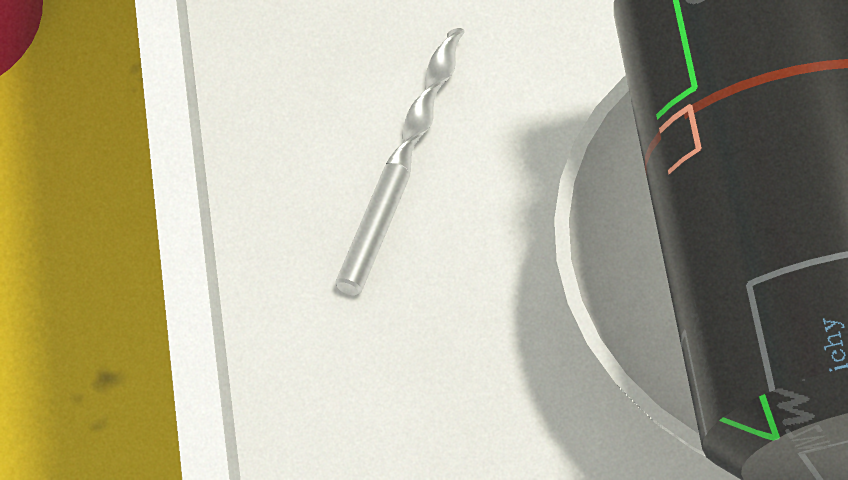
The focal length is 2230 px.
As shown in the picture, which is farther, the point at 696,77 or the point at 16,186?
the point at 16,186

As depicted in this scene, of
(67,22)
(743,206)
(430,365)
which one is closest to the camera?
(743,206)

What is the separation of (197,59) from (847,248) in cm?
18.9

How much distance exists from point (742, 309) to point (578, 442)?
8.7 cm

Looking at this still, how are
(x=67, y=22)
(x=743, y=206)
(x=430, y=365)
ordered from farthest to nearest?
(x=67, y=22)
(x=430, y=365)
(x=743, y=206)

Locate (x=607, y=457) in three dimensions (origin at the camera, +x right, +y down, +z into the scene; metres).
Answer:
(0.039, 0.046, 0.470)

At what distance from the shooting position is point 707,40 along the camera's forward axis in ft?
1.352

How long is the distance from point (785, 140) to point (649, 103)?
0.113 ft

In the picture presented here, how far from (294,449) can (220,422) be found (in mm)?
128

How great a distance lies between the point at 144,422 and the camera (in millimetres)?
476

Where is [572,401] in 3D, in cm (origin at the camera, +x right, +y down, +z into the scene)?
(3.2, 3.5, 47.6)

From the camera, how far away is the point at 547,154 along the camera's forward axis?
1.668 feet

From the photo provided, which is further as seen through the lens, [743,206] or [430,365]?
[430,365]

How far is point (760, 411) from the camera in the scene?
0.389 metres

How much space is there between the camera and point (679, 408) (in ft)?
1.508

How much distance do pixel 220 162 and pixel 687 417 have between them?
0.124 m

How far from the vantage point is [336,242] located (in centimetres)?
49.6

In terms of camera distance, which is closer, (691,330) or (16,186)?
(691,330)

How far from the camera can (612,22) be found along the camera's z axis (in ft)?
1.731

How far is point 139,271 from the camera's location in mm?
495

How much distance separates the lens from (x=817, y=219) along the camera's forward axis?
1.283 feet

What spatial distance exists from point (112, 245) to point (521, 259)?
9.2cm

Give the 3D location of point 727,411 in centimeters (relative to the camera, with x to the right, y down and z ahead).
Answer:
(5.4, 3.0, 39.3)
